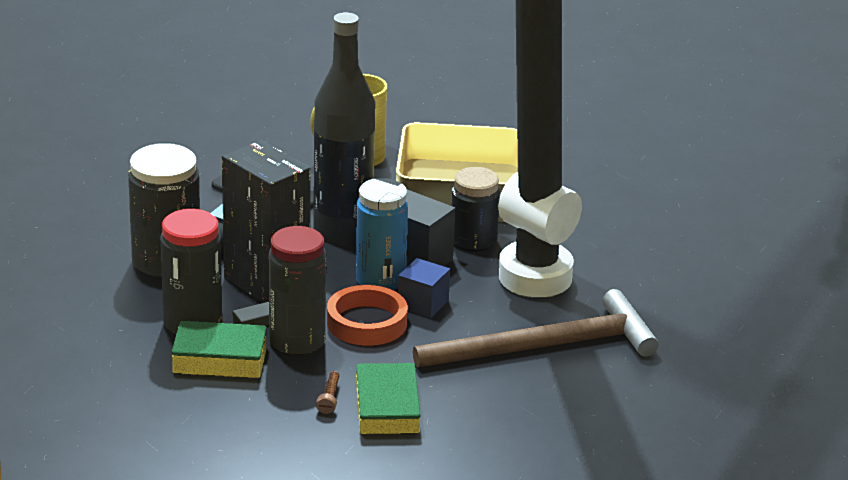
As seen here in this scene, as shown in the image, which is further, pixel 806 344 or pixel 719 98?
pixel 719 98

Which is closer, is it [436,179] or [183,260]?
[183,260]

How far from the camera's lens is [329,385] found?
2.55 m

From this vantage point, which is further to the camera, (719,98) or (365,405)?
(719,98)

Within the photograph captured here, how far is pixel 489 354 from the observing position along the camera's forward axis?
2.63 meters

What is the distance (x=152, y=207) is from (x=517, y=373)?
489 mm

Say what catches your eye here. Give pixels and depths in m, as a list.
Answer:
- hammer (546, 336): 2.648 m
- bolt (328, 398): 2.522 m

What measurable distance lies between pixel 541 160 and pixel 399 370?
1.027ft

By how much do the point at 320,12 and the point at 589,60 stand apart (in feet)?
1.40

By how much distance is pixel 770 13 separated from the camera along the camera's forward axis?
348.5 cm

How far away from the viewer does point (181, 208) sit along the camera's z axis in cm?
272.1

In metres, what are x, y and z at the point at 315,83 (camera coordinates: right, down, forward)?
(-0.156, -0.226, 3.233)

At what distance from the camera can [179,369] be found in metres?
2.59

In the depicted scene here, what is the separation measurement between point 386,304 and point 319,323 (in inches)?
5.02

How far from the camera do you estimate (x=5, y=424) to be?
8.197 ft

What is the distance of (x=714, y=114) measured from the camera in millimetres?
3189

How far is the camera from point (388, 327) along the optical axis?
8.701 feet

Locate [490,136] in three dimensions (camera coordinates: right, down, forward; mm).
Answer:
(90, -139, 3020)
